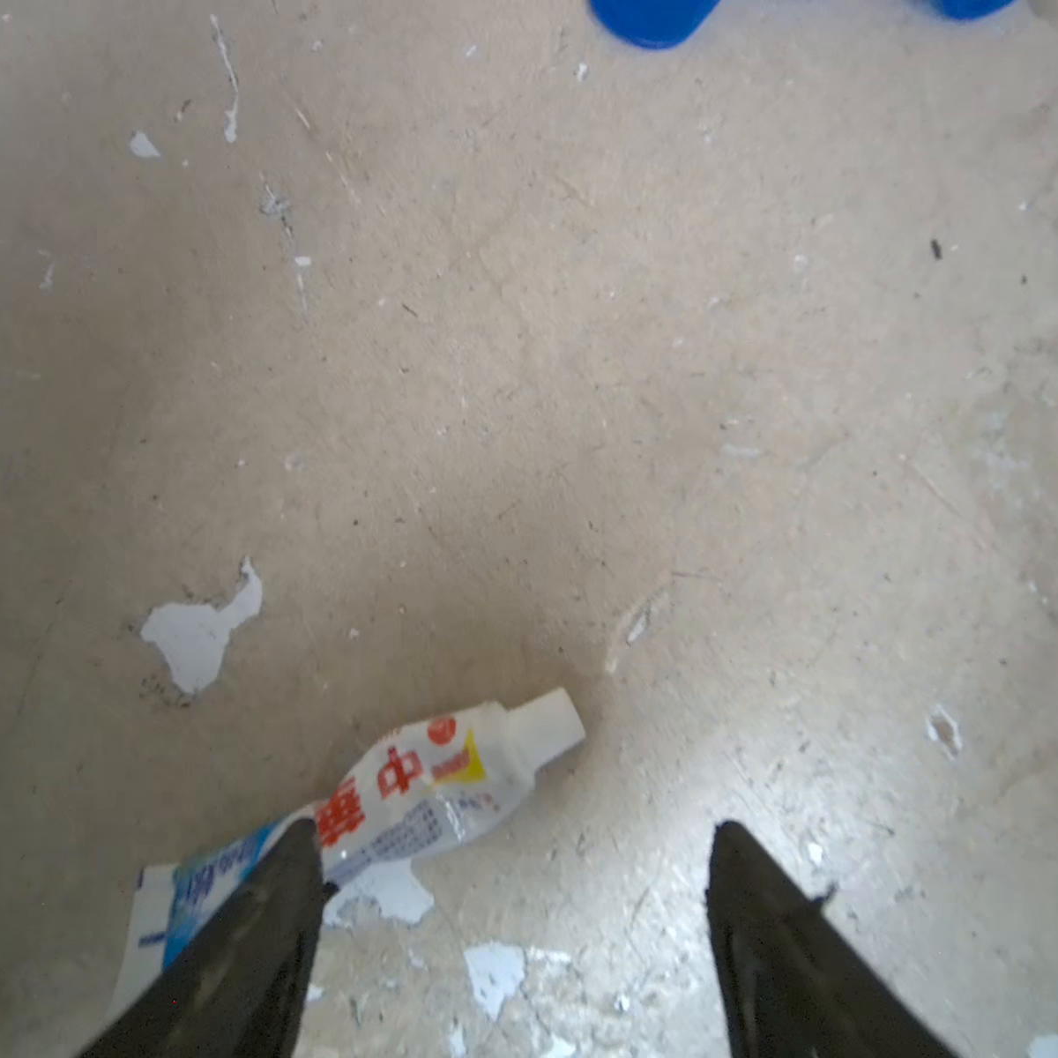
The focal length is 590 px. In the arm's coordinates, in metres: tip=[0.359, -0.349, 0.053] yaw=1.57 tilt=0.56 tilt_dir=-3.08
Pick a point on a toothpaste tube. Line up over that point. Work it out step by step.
Toothpaste tube: pixel (415, 806)
Spot straight below the gripper: (520, 800)
Error right in the image ≈ -0.021 m
Error up in the image ≈ -0.002 m
Image right, in the arm's axes = (cos(yaw), sin(yaw)) = (cos(1.57), sin(1.57)) = (0.001, 1.000)
Image up, in the arm's axes = (-sin(yaw), cos(yaw)) = (-1.000, 0.001)
Move = error right * image right + error up * image up = -0.021 * (0.001, 1.000) + (-0.002) * (-1.000, 0.001) = (0.002, -0.021) m
New position = tip + move = (0.359, -0.349) + (0.002, -0.021) = (0.361, -0.370) m
Distance to move = sqrt(0.002^2 + (-0.021)^2) = 0.021 m
Lined up before the move (within 0.02 m)? 0.021 >= 0.02, so no
